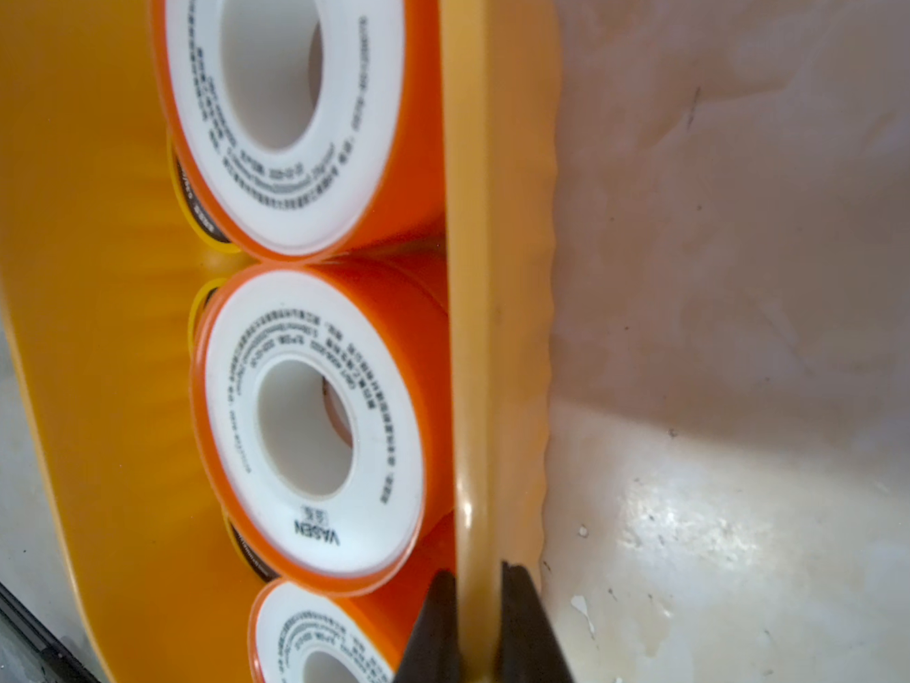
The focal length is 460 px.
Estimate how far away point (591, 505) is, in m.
0.131
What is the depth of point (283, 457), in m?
0.117
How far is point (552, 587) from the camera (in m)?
0.144
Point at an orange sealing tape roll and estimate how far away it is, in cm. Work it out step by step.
Location: (368, 425)
Endpoints: (313, 265), (333, 595)
Size in the image = √((333 - 313)² + (595 - 265)²) = 331 px
Actual size ≈ 7.3 cm
Distance = focal length × actual size / size in the image = 460 × 7.3 / 331 = 10.1 cm
